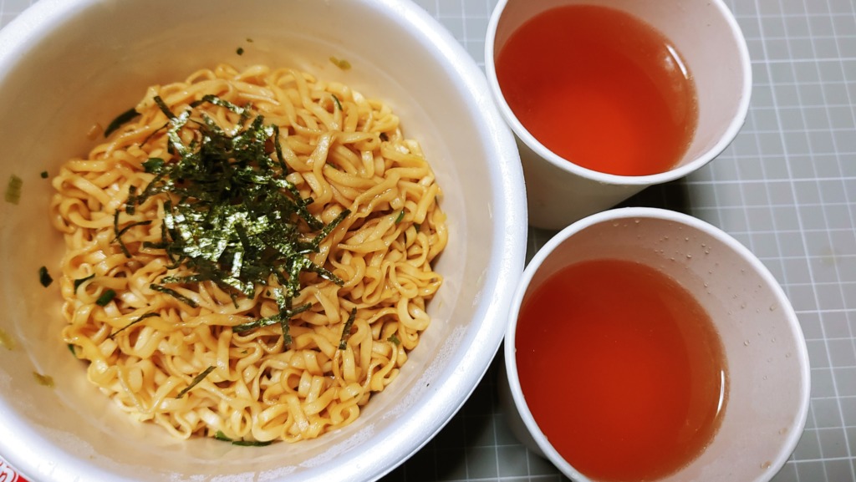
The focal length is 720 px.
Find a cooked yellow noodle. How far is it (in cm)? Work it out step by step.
Position in the image: (205, 332)
Edges: (78, 356), (434, 181)
Span in the image = sqrt((434 - 78)**2 + (356 - 181)**2) = 397 px
True span ~ 11.0 cm
Depth = focal length * true span / span in the image = 720 * 11.0 / 397 = 19.9 cm
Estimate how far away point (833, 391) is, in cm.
23.3
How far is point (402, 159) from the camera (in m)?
0.209
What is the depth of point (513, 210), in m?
0.177
